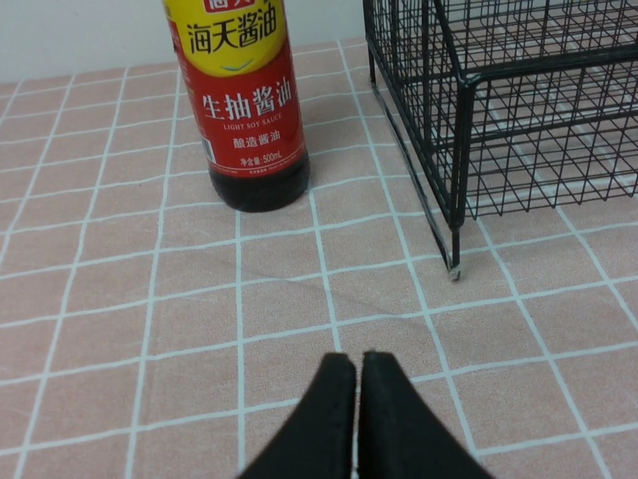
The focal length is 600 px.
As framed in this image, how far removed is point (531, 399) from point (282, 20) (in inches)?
9.09

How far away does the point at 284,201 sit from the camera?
1.269 ft

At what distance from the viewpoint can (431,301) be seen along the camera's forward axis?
313 millimetres

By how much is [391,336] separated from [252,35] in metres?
0.169

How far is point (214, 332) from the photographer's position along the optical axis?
31.4 centimetres

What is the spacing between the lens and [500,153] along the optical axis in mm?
401

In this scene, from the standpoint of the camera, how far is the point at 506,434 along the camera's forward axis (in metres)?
0.251

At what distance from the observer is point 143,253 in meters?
0.369

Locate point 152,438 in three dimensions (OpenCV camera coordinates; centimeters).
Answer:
(-7.4, 8.8, 27.1)

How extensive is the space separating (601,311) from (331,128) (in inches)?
9.52

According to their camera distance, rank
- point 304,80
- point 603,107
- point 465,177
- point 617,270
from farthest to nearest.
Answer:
1. point 304,80
2. point 603,107
3. point 617,270
4. point 465,177

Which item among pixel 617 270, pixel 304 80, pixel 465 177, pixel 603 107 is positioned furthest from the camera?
pixel 304 80

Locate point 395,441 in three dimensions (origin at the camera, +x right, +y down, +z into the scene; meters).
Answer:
(0.010, 0.028, 0.082)

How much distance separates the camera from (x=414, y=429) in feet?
0.279

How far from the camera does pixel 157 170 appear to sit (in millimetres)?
441

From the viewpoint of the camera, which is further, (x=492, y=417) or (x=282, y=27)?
(x=282, y=27)

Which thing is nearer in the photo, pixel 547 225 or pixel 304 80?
pixel 547 225

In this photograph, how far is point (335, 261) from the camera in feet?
1.131

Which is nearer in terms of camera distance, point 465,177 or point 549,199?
point 465,177

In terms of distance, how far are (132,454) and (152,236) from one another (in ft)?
0.498

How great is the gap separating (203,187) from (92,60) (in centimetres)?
25.4

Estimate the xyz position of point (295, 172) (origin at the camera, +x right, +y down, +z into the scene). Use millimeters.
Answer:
(-15, -42, 379)

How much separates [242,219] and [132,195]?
0.286ft
